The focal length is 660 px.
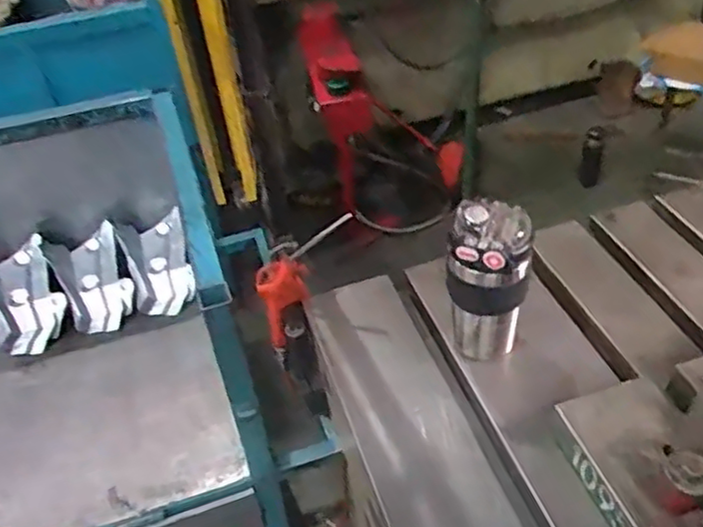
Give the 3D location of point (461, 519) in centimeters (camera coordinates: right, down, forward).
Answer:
(10.3, 24.0, 62.0)

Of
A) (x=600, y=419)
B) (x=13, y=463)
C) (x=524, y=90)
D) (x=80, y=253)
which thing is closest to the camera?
(x=600, y=419)

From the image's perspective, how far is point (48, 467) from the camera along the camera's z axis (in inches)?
44.92

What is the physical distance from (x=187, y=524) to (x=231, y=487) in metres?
0.086

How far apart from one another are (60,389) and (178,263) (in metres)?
0.308

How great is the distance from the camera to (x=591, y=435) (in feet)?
2.041

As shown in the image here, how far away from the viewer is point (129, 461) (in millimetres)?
1151

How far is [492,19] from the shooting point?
2016 millimetres

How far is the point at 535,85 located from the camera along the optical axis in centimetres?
236.9

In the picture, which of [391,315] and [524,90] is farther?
[524,90]

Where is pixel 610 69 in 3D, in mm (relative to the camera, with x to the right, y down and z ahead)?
(944, -708, 2414)

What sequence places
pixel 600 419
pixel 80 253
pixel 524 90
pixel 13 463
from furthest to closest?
pixel 524 90
pixel 80 253
pixel 13 463
pixel 600 419

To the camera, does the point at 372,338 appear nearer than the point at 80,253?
Yes

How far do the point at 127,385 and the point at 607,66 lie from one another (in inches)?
79.83

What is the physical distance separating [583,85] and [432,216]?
0.766 metres

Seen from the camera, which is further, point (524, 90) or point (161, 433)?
point (524, 90)

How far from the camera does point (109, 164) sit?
1.210m

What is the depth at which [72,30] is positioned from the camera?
1.341 m

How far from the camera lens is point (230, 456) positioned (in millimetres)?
1053

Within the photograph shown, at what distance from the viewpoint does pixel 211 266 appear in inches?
33.22

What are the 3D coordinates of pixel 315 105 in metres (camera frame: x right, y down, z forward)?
(-0.097, -0.422, 1.767)

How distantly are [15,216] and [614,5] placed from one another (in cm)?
194.2
